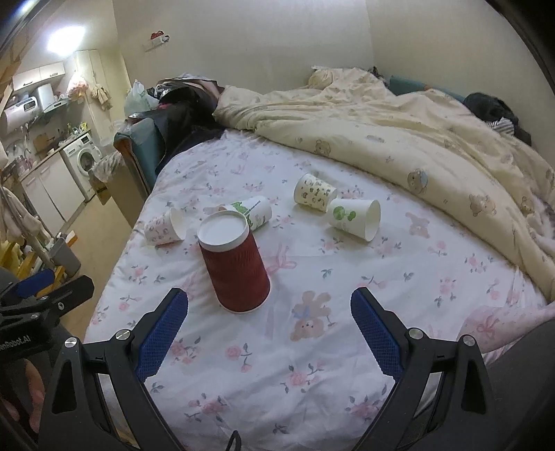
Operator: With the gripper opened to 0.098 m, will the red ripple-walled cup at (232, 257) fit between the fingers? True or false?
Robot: True.
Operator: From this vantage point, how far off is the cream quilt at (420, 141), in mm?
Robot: Looks like 459 mm.
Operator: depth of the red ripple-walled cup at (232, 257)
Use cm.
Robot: I'd say 22.9 cm.
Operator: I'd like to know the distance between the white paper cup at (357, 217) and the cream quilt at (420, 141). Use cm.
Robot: Roughly 40.0 cm.
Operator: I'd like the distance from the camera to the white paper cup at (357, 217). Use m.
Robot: Maybe 0.323 m.
